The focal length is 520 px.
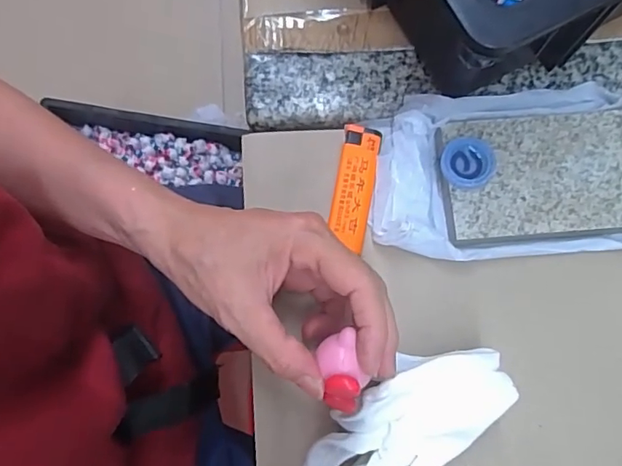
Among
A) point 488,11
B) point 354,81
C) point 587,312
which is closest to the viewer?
point 488,11

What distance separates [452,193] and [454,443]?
14.0 centimetres

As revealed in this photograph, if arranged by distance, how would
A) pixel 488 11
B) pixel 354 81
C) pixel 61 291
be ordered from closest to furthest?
pixel 488 11 → pixel 61 291 → pixel 354 81

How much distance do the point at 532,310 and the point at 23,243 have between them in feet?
0.916

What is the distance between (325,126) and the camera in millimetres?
336

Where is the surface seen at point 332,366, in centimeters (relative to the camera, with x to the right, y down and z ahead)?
(1.1, 6.5, 24.6)

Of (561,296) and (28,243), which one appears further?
(561,296)

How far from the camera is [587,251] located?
1.026 feet

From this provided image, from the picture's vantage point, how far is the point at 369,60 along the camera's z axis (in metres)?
0.344

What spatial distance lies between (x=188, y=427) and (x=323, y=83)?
27.2cm

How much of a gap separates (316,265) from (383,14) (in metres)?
0.196

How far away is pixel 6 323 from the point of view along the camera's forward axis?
23.3 cm

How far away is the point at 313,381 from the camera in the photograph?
0.244 m

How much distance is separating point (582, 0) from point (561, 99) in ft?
0.296

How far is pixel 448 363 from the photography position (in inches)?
10.02

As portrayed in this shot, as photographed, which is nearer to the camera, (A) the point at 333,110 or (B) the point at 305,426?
(B) the point at 305,426

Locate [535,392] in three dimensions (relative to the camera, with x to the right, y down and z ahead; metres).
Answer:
(0.131, 0.093, 0.295)

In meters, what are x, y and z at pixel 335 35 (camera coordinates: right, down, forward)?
(0.016, -0.127, 0.345)

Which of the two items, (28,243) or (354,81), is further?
(354,81)

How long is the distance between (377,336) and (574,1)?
0.177 metres

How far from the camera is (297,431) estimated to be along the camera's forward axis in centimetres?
29.3

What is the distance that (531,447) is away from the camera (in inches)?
11.23

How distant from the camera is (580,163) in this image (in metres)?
0.312
